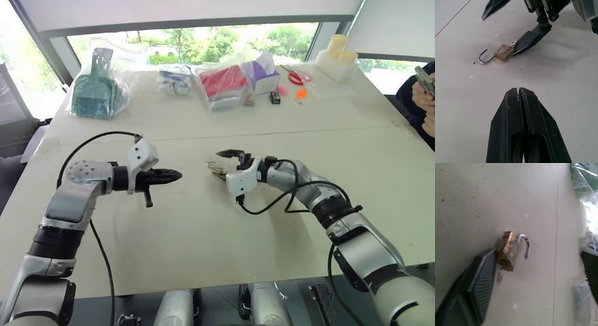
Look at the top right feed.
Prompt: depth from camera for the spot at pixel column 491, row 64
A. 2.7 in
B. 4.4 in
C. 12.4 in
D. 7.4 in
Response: D

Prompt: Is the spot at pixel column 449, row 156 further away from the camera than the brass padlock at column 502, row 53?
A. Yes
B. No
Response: B

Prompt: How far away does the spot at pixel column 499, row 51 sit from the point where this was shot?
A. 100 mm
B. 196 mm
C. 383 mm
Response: B

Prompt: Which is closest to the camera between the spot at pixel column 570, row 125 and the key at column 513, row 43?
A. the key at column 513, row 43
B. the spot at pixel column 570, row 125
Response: B

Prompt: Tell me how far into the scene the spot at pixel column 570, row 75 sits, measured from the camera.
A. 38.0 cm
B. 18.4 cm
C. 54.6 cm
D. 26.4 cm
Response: B

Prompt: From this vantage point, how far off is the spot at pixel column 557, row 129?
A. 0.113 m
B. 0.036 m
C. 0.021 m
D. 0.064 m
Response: D

